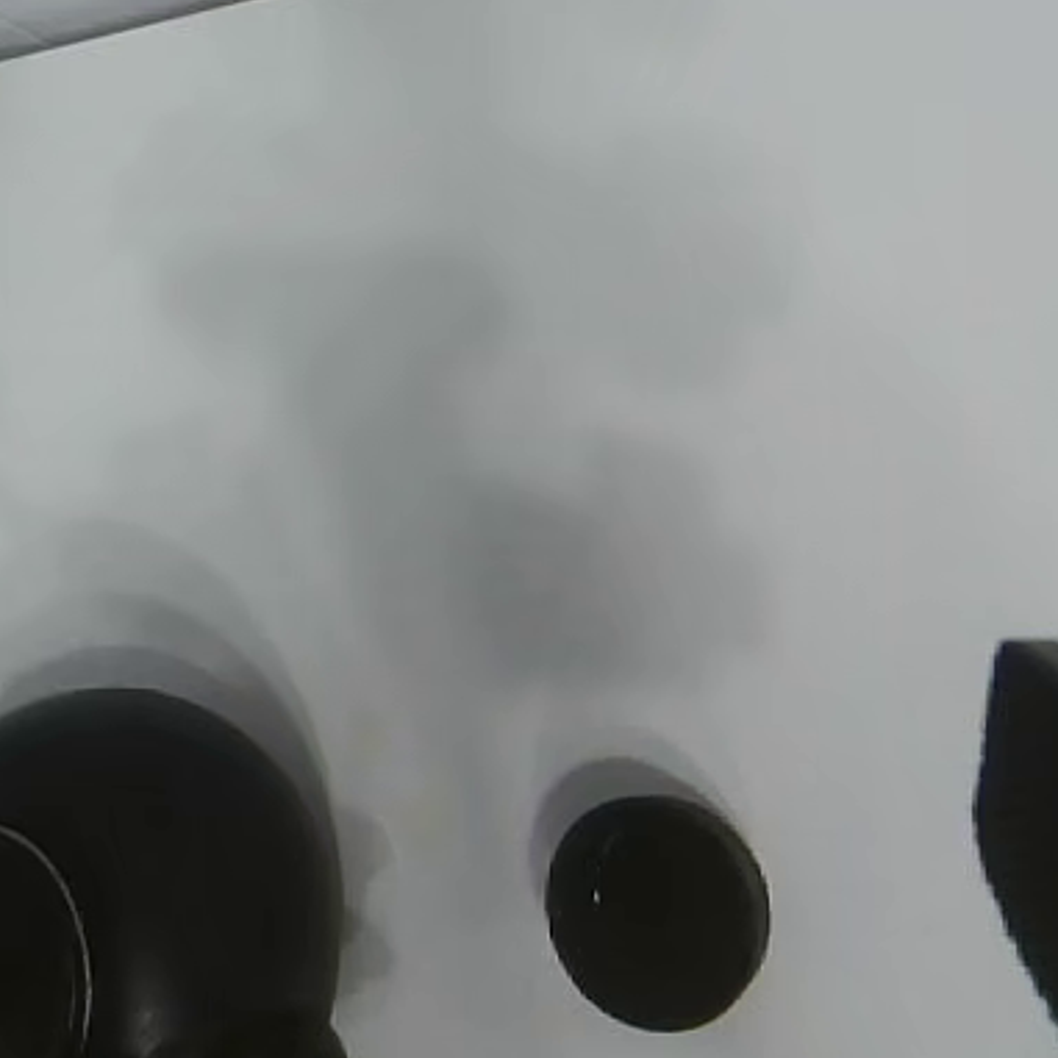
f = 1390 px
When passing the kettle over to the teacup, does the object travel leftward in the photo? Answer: no
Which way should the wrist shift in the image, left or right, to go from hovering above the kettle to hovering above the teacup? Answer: right
